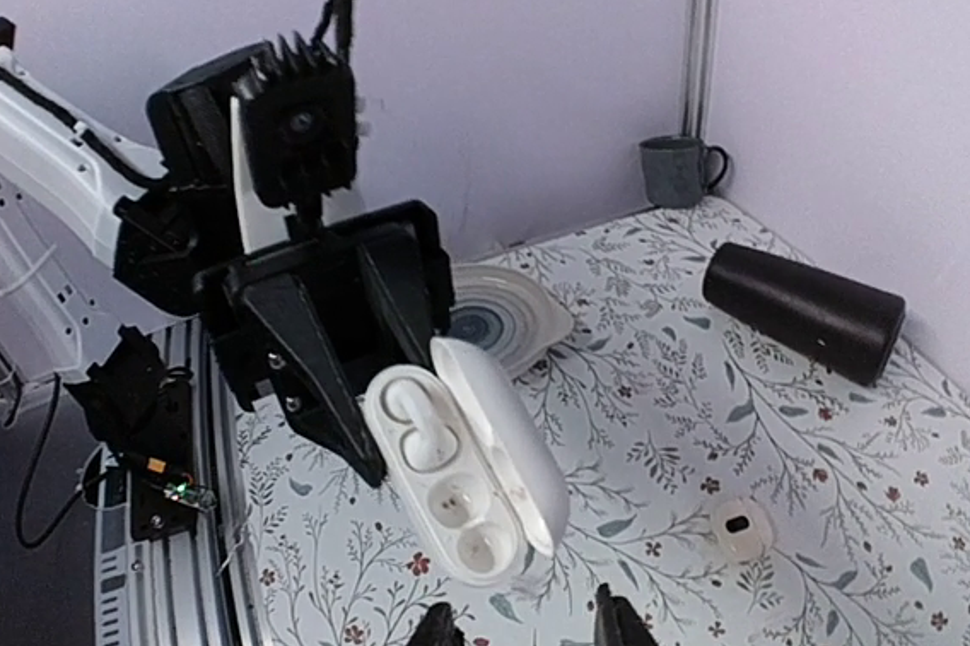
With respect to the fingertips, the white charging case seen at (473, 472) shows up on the left side of the frame.
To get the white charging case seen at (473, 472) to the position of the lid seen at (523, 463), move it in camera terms 13 millimeters to the right, 4 millimeters up and 7 millimeters back.
